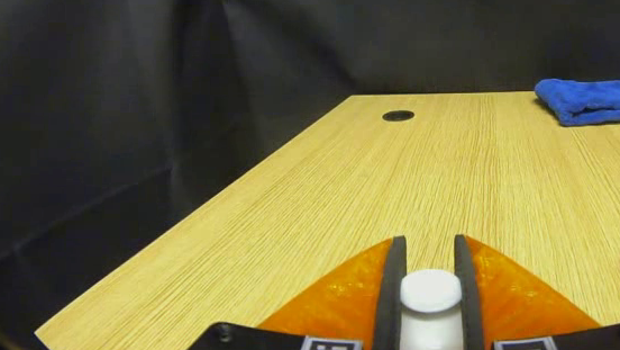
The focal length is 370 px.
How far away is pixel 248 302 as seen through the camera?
0.826 ft

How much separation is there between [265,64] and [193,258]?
1.766 ft

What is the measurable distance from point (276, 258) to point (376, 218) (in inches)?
4.08

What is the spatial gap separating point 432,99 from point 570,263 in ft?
1.695

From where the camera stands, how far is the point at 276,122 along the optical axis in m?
0.799

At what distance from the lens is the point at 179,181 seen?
2.018ft

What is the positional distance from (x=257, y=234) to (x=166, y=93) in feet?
1.210

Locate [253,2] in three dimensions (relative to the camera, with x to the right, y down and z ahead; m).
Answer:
(-0.138, -0.378, 0.654)

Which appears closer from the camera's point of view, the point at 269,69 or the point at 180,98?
the point at 180,98

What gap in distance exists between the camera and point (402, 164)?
1.427 feet

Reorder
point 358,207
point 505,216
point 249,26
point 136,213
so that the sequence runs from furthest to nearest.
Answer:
point 249,26 > point 136,213 > point 358,207 > point 505,216

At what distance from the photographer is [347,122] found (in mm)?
626

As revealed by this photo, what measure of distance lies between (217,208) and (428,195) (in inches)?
8.87

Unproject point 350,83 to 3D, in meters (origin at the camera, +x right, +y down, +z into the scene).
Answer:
(0.085, -0.221, 0.746)

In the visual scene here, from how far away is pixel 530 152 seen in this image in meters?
0.395

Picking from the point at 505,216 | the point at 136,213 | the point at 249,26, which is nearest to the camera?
the point at 505,216

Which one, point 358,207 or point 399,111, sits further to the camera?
point 399,111

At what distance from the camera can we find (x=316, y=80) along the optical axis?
75.1cm

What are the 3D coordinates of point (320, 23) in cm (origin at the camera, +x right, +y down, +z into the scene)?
(0.8, -34.3, 67.2)

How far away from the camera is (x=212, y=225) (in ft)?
1.170

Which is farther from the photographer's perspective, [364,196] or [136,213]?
[136,213]

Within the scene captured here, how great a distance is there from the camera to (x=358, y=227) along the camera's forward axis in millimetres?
327

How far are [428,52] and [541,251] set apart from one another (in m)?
0.523
